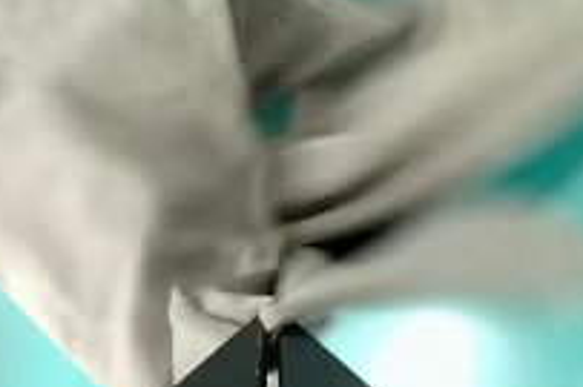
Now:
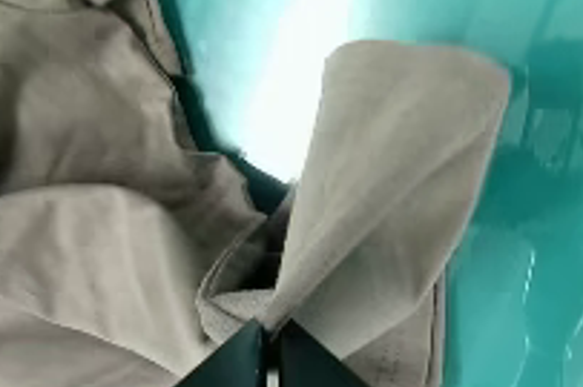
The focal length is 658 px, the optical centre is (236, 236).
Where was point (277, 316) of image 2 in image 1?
moved
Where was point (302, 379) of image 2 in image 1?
on the gripper
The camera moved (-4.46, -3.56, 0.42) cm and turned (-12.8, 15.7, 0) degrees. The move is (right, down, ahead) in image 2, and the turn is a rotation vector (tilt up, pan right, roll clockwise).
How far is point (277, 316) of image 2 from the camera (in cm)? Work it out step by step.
Match in image 1: it moved, so can't triangulate
Depth ≈ 15.3 cm
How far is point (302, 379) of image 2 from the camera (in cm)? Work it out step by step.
Match in image 1: it moves with the camera, so can't triangulate
Depth ≈ 12.6 cm
